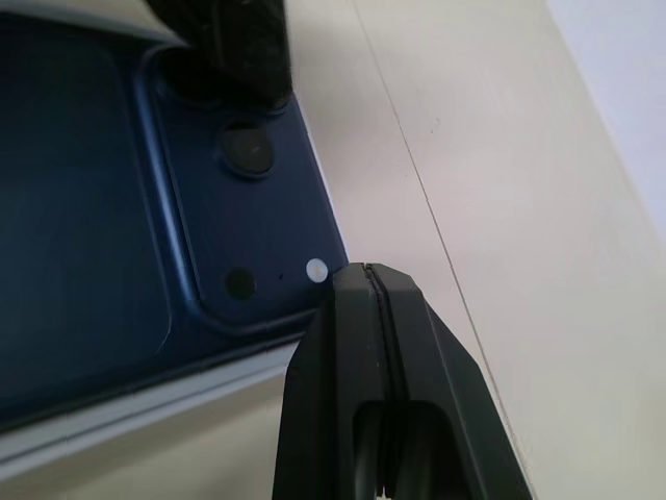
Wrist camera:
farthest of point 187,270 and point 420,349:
Point 187,270
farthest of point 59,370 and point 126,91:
Point 126,91
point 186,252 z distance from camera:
9cm
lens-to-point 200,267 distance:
9cm
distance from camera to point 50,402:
7cm
